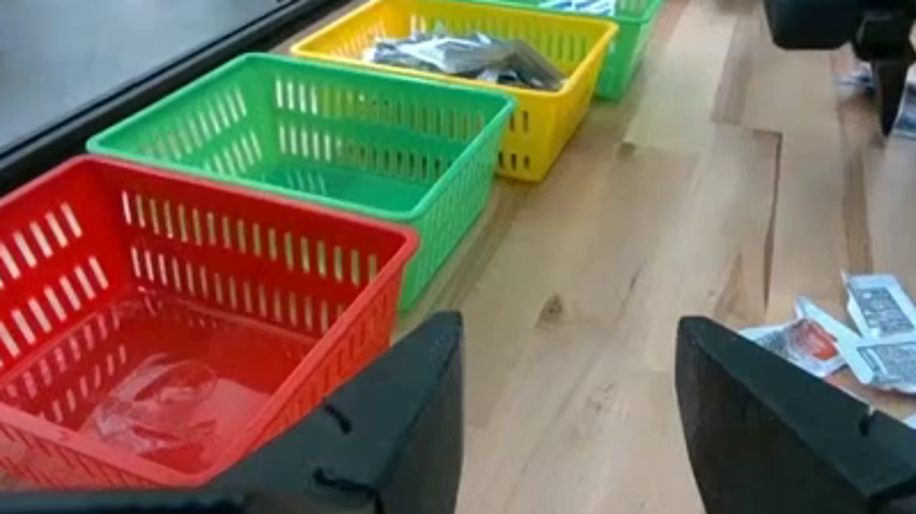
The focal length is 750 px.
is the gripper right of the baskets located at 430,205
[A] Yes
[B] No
A
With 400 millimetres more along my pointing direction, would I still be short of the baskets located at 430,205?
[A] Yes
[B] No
B
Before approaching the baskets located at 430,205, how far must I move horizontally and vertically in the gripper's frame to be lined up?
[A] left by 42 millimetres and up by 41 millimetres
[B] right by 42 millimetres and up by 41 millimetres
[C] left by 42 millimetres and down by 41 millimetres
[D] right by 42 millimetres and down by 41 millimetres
C
